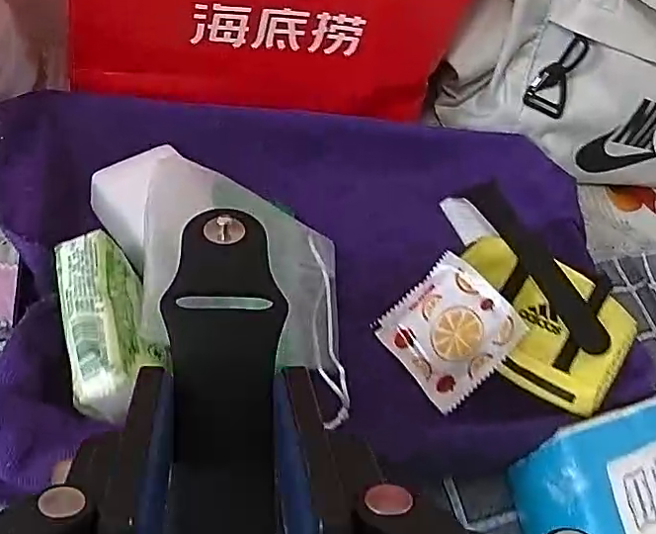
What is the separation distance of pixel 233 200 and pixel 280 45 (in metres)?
0.097

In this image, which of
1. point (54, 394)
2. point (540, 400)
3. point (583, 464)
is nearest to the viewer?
point (54, 394)

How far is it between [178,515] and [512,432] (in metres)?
0.203

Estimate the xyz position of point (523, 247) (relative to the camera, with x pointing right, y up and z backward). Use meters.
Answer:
(0.113, 0.010, -0.338)

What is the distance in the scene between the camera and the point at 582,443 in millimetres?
257

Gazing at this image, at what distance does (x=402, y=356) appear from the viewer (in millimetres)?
320

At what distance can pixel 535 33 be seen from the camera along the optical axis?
0.382 metres

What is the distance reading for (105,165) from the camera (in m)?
0.313

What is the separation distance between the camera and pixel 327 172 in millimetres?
372

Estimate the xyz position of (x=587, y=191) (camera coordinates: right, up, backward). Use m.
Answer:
(0.220, 0.059, -0.477)

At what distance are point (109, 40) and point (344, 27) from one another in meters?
0.130

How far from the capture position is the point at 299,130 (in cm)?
35.9

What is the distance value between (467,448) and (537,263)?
0.389 feet

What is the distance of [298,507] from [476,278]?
0.801 feet

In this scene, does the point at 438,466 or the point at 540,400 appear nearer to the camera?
the point at 438,466

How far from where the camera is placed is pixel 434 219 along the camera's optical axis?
0.386 meters

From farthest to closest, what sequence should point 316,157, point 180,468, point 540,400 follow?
point 316,157, point 540,400, point 180,468

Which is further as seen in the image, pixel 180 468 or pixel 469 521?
pixel 469 521

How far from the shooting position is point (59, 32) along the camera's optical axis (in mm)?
312

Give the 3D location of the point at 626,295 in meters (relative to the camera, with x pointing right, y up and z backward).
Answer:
(0.222, -0.023, -0.410)

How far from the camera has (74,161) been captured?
30.2cm

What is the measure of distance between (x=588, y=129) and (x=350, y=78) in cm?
19.2
